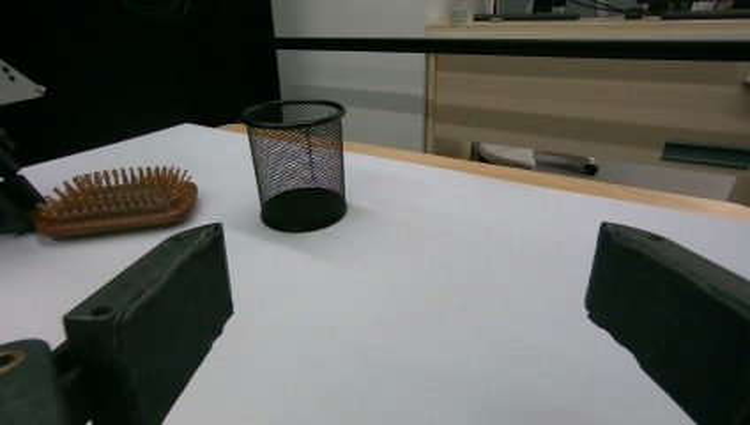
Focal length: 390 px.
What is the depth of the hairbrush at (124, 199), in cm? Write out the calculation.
Actual span ~ 14.8 cm
Edges: (32, 211), (197, 190)
Span in the image = sqrt((197 - 32)**2 + (211 - 190)**2) = 166 px
Distance from the camera = focal length * actual span / span in the image = 390 * 14.8 / 166 = 34.8 cm
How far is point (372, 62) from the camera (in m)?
1.497
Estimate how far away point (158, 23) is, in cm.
136.1
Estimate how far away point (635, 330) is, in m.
0.081
